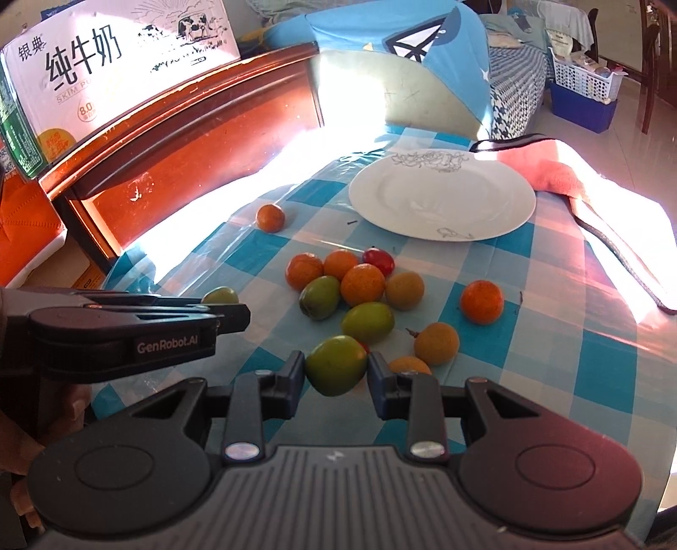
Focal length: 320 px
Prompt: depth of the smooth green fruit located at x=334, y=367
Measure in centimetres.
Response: 13.5 cm

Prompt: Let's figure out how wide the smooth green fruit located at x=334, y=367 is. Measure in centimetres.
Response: 2.9 cm

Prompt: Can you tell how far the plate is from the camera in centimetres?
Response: 33.0 cm

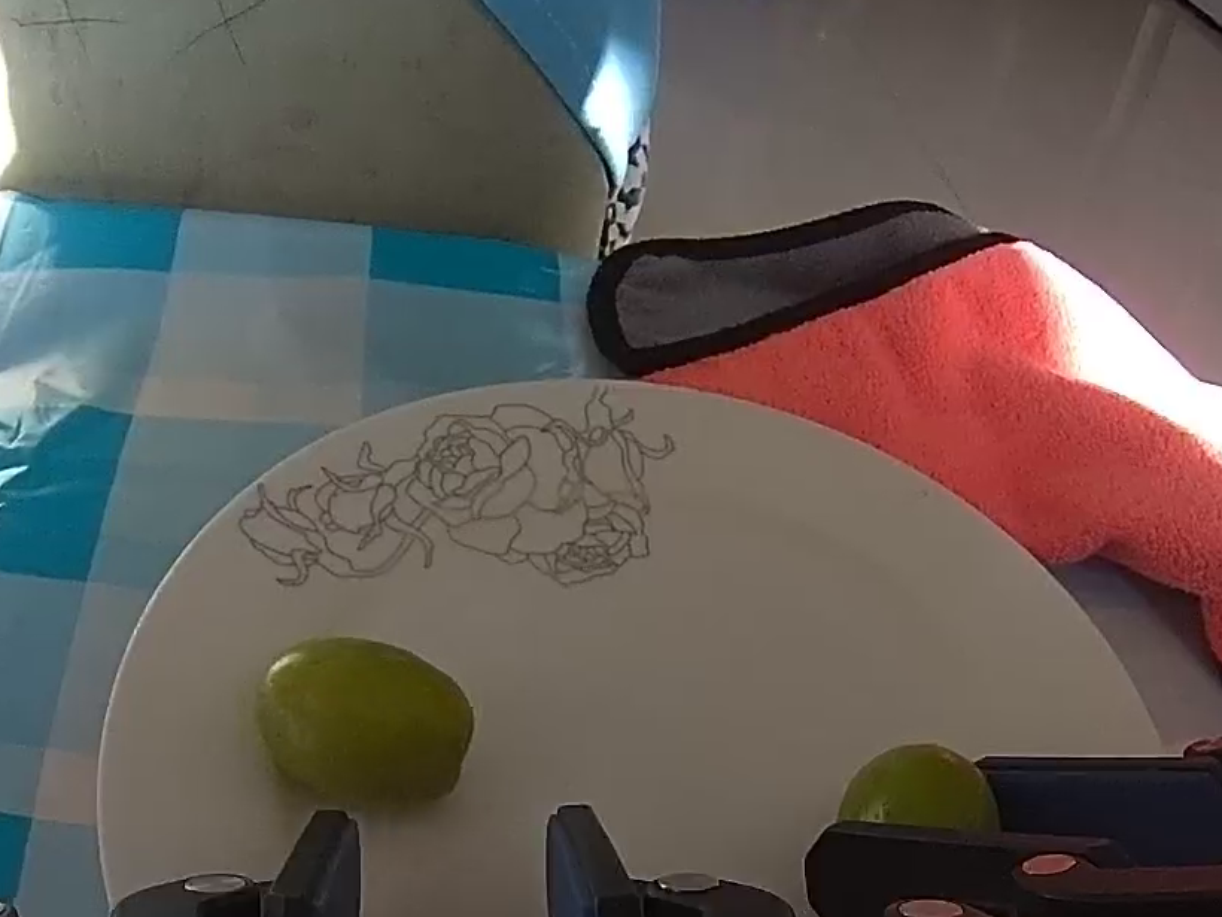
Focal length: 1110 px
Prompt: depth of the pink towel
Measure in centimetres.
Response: 27.8 cm

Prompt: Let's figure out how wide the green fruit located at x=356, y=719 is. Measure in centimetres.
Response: 3.6 cm

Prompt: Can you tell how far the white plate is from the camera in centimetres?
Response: 23.2 cm

